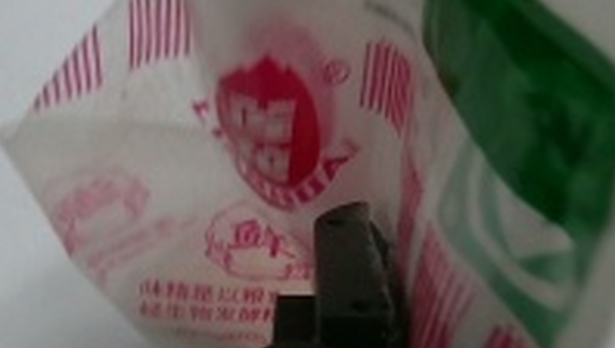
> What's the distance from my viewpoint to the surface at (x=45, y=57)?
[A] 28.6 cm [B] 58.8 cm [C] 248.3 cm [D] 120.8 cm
[A] 28.6 cm
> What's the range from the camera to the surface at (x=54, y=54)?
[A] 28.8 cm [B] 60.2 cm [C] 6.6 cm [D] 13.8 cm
[A] 28.8 cm
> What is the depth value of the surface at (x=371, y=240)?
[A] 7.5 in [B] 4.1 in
[B] 4.1 in
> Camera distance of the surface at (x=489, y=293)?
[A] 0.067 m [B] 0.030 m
[A] 0.067 m
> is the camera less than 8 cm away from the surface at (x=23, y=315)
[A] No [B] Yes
[A] No
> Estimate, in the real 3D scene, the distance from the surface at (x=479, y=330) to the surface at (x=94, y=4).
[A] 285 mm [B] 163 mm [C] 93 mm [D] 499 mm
[A] 285 mm
